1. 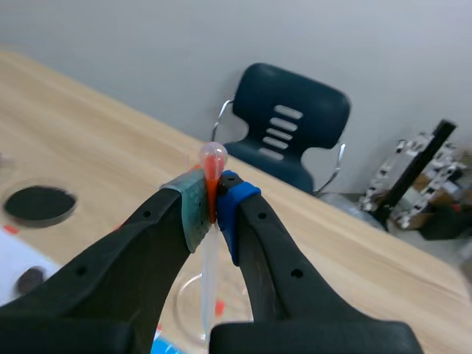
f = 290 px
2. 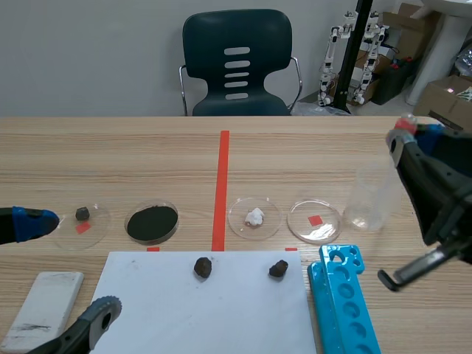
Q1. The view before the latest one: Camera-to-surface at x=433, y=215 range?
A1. about 2.043m

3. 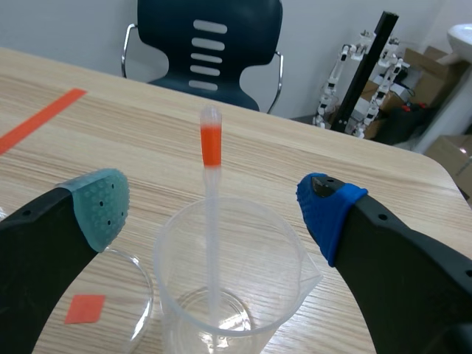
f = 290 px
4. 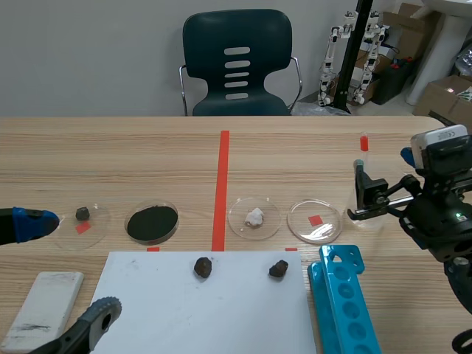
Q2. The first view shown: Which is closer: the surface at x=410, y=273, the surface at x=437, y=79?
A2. the surface at x=410, y=273

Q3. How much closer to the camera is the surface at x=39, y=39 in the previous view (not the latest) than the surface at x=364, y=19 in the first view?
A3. 0.249m

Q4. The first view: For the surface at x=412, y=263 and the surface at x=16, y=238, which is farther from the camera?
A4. the surface at x=412, y=263

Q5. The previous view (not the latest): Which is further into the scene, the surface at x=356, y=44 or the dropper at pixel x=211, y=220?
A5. the surface at x=356, y=44

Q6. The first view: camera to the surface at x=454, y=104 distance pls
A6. about 1.625m

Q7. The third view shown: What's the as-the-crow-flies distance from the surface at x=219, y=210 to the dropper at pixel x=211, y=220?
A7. about 0.008m

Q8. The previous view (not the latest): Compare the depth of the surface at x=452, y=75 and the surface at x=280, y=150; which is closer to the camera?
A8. the surface at x=280, y=150

